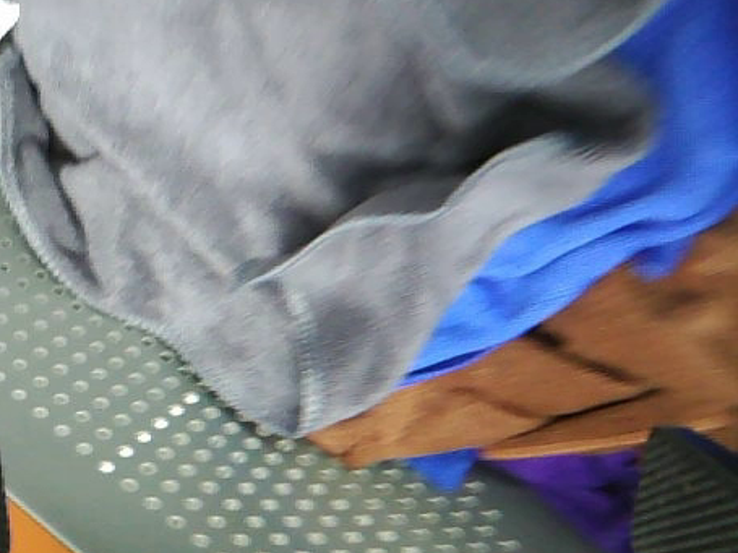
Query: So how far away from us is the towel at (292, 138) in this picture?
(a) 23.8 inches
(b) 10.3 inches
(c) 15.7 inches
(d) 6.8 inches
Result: b
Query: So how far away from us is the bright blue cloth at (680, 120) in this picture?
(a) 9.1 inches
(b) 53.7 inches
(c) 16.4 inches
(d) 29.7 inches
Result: a
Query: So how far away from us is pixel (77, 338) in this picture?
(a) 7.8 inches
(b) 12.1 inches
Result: b
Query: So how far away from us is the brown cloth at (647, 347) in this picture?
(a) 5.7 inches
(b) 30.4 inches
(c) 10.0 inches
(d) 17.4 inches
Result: c
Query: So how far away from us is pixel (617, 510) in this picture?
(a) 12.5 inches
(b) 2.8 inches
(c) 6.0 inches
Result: a
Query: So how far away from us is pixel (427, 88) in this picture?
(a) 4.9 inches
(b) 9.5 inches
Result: b
